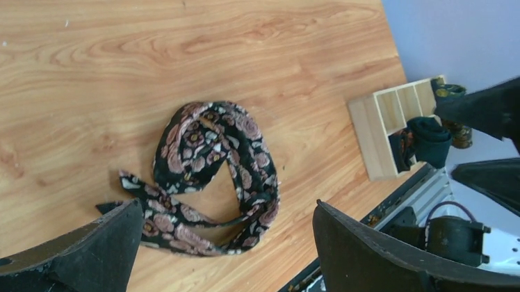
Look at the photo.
end effector approach distance the rose-printed fabric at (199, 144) ... 16 centimeters
side offset from the jaws to the rose-printed fabric ... left by 3 centimeters
